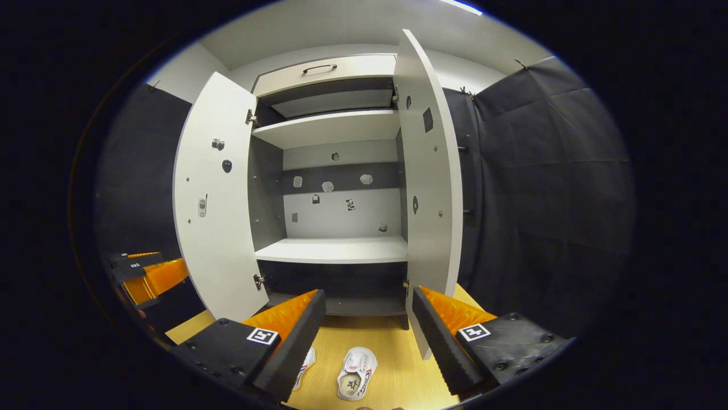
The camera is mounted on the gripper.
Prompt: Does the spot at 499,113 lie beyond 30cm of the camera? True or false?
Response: true

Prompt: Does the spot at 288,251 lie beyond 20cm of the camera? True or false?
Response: true

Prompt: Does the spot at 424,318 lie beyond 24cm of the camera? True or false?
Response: false

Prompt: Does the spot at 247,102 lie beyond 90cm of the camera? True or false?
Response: false

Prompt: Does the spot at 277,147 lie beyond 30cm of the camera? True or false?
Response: true

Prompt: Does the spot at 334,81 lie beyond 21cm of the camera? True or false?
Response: true

